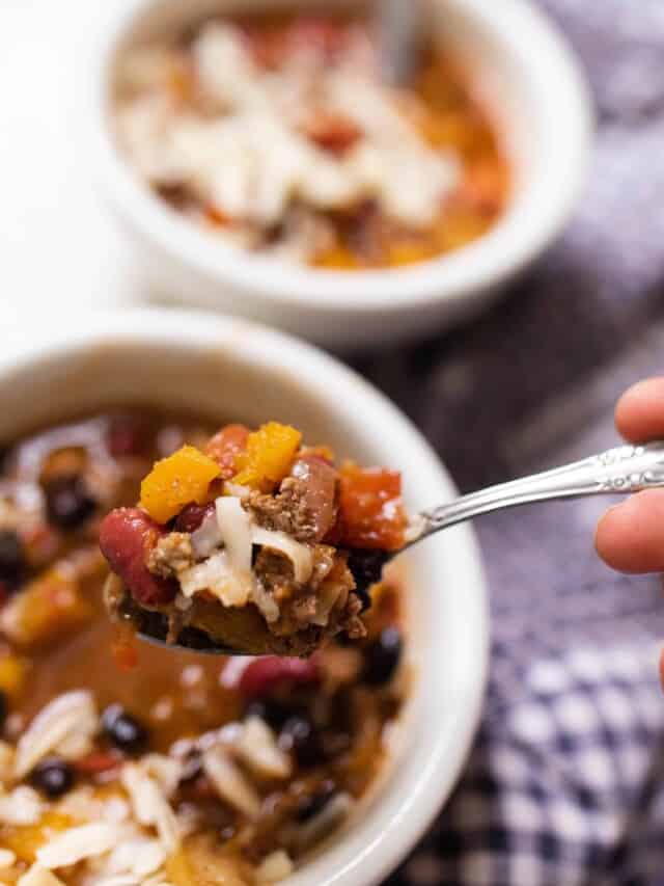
At its longest, the black bean at 383,658 measures roughly 11mm.
For the glossy tomato piece at 371,508, the width is 13mm.
The true width of the kidney bean at 133,555 is 10mm.
The estimate for the length of the kidney bean at 133,555 is 16mm.
